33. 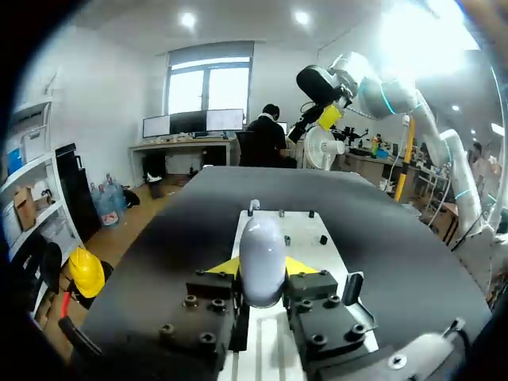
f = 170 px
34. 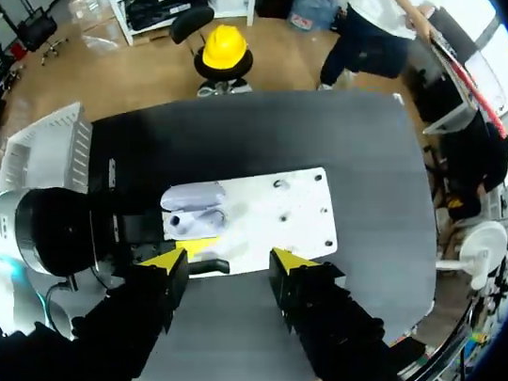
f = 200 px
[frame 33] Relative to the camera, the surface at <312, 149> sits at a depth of 1.1 metres.
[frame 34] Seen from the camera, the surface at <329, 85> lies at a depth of 1.2 metres.
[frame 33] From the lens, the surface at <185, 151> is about 2.6 metres away.
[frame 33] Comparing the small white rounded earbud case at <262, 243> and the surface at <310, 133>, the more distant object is the surface at <310, 133>.
